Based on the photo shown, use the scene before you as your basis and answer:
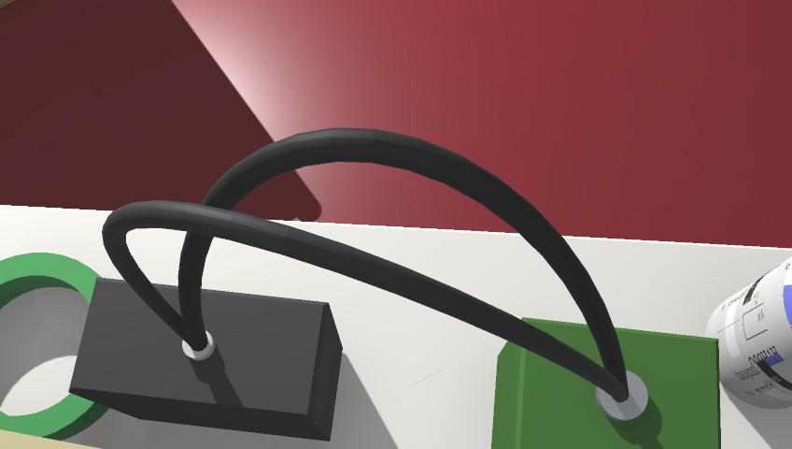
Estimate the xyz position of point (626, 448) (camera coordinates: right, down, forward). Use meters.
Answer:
(0.098, 0.095, 0.343)

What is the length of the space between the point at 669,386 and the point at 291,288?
0.22 meters

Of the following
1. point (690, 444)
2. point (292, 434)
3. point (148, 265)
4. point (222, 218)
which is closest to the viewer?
point (222, 218)

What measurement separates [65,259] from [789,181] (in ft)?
3.72

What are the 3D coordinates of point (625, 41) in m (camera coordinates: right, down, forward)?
(0.380, -0.303, 1.338)

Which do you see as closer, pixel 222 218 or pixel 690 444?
pixel 222 218

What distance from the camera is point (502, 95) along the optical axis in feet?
4.28

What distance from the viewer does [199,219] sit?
15.9 centimetres

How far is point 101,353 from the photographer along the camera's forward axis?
0.35 metres

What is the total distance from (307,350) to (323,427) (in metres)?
0.06

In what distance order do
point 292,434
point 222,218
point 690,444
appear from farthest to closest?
1. point 292,434
2. point 690,444
3. point 222,218

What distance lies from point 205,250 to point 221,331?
0.386 feet

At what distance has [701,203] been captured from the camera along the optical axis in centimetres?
124.1

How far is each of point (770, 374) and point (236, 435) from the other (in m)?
0.28

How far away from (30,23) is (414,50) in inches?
25.30

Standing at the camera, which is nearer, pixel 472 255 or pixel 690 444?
pixel 690 444

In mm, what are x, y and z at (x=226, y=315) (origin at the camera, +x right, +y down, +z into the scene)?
(-74, 40, 354)

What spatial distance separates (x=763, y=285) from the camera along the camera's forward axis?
389 millimetres

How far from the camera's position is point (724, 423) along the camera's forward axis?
44.3cm

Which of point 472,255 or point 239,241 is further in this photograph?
point 472,255

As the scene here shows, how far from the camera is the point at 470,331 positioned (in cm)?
46.0

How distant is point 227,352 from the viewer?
0.35 meters

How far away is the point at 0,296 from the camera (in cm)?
45.5
